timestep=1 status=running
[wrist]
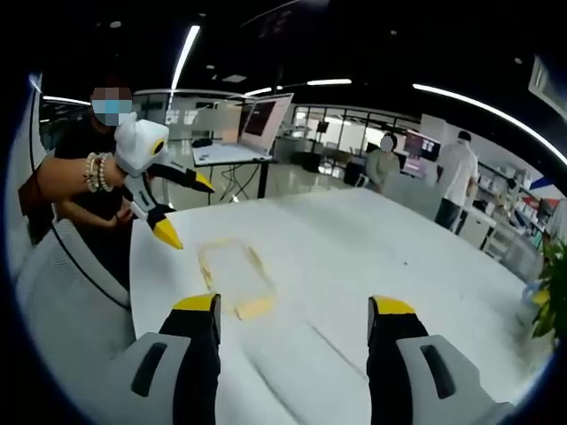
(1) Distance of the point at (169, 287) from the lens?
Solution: 25.9 centimeters
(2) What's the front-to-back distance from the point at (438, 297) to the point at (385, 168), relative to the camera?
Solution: 182.6 centimeters
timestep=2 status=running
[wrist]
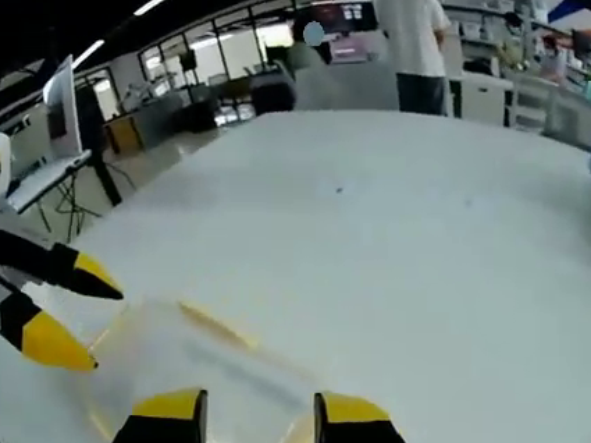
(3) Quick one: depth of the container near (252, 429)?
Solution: 18.2 centimeters
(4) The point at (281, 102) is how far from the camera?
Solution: 407.8 centimeters
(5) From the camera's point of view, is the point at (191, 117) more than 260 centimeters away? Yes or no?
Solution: Yes
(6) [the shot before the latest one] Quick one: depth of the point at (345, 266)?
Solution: 40.0 centimeters
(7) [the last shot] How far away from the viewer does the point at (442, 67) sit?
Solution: 194.7 centimeters
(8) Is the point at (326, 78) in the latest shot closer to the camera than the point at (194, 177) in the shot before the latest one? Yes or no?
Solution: No
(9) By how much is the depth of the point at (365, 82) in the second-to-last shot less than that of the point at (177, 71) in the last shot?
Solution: 123.3 centimeters
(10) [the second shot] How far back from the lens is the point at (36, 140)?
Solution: 358.7 centimeters
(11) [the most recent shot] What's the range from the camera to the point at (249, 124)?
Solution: 103.5 centimeters
